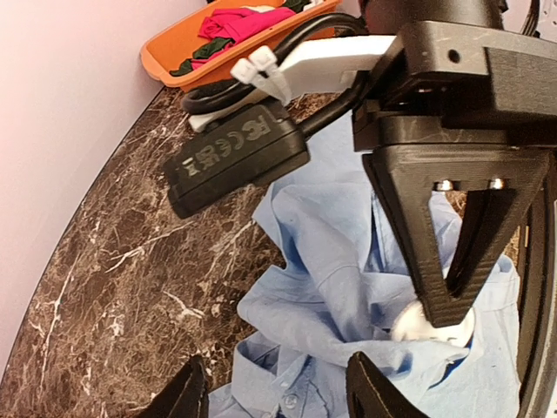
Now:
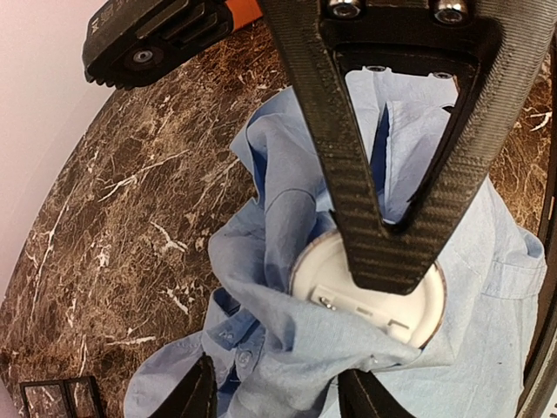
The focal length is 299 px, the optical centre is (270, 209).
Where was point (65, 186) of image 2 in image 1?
[67, 256]
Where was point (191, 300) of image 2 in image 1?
[213, 362]
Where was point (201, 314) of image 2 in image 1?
[225, 374]
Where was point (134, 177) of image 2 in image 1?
[141, 248]
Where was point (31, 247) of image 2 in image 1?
[35, 316]
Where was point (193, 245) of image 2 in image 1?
[209, 311]
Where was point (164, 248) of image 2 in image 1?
[180, 316]
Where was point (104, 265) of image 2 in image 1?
[118, 334]
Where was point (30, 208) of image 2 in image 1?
[31, 277]
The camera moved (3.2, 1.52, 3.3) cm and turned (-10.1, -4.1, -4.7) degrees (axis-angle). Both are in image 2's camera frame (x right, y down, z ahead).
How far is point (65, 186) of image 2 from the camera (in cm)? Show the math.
Same point in image 1: (67, 256)
Lens distortion: too large to triangulate
Depth ≈ 45.1 cm
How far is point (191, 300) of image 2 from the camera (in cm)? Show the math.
Same point in image 1: (213, 362)
Lens distortion: too large to triangulate
Depth ≈ 30.8 cm
